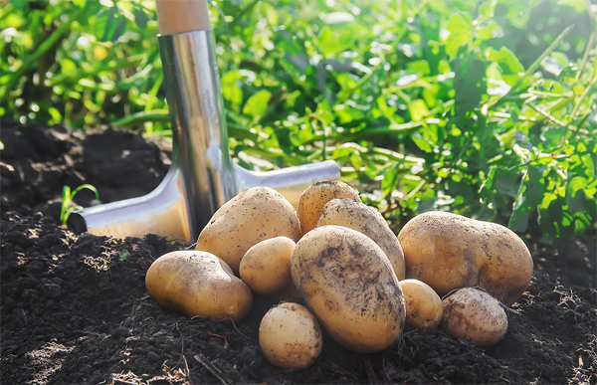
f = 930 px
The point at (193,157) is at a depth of 814 millimeters.
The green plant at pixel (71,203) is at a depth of 918 millimeters.
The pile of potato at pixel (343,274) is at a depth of 616 millimeters.
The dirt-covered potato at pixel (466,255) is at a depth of 673 millimeters.
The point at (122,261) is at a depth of 724 millimeters.
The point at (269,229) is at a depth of 689 millimeters.
